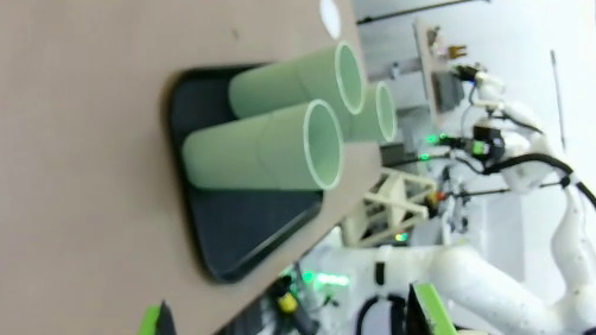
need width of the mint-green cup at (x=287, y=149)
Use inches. Around 2.8 in across.
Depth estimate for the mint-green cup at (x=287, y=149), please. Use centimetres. 39.0 cm or so.
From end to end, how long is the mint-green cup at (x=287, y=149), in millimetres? It's 172 mm long.
